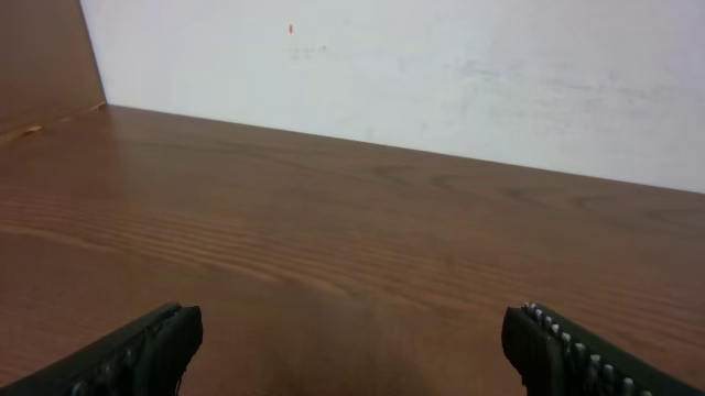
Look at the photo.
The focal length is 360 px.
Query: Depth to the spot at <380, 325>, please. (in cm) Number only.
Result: 29.7
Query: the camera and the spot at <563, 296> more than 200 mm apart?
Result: Yep
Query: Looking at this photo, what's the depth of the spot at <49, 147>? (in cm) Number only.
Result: 49.7
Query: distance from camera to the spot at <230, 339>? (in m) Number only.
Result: 0.271
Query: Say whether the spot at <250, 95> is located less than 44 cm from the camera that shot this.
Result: Nope
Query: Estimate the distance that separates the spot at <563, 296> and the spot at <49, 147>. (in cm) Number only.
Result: 67.2
